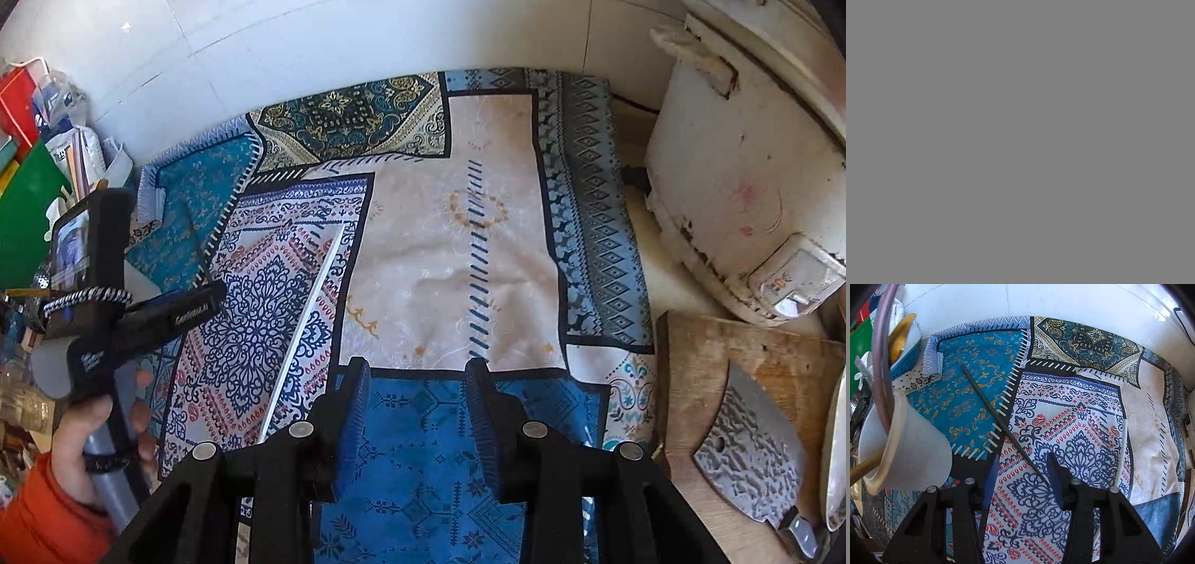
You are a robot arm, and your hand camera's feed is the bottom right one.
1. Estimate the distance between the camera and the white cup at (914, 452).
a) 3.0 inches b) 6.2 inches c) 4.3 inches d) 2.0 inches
a) 3.0 inches
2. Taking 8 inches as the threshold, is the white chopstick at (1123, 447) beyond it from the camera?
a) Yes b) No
b) No
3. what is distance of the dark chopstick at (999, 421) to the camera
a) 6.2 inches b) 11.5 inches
a) 6.2 inches
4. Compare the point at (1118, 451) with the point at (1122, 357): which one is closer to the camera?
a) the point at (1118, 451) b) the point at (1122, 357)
a) the point at (1118, 451)
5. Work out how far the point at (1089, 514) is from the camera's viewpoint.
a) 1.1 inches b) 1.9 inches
b) 1.9 inches
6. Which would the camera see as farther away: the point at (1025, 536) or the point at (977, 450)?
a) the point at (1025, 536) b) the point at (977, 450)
b) the point at (977, 450)
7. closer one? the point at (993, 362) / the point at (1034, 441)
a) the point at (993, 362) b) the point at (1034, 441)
b) the point at (1034, 441)
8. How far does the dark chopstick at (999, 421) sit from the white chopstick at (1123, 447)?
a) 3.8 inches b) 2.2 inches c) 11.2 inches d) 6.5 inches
d) 6.5 inches
